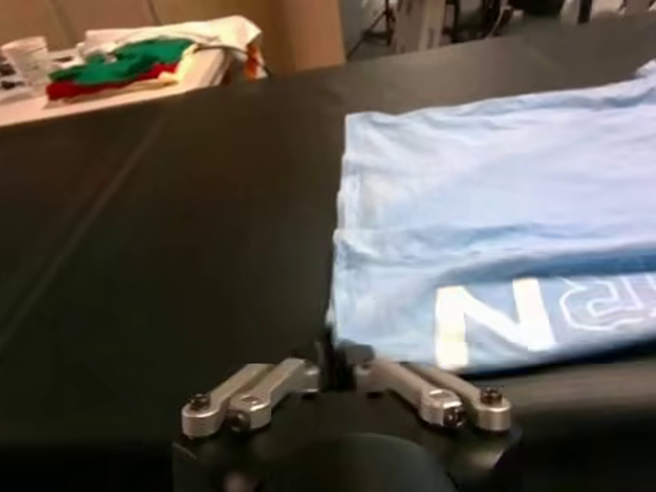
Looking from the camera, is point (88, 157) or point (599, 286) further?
point (88, 157)

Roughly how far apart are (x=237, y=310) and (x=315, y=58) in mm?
1599

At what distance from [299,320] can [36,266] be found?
260mm

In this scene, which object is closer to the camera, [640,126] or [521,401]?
[521,401]

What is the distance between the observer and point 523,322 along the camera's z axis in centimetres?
26.3

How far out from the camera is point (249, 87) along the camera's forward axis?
65.2cm

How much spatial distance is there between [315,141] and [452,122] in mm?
144

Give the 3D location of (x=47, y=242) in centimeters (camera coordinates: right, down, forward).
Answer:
(-26.8, -0.3, 40.8)

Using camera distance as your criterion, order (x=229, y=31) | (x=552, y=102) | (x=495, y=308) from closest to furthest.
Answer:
(x=495, y=308), (x=552, y=102), (x=229, y=31)

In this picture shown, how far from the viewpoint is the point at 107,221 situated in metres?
0.42

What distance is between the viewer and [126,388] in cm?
26.5

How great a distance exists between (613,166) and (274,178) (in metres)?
0.29

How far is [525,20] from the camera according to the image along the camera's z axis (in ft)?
10.97

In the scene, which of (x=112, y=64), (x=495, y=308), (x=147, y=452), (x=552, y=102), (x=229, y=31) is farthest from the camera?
(x=229, y=31)

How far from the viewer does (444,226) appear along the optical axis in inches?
12.39

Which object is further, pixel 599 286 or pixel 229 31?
pixel 229 31

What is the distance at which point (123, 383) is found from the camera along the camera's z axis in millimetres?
268

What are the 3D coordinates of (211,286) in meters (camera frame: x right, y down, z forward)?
(-0.088, 0.030, 0.327)

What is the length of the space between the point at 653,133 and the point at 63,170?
62.3cm

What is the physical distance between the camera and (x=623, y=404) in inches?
8.04

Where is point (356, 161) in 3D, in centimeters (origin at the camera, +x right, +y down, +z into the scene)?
(2.6, -8.0, 41.5)

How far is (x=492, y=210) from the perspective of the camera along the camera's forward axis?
1.057 feet

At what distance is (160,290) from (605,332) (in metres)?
0.30
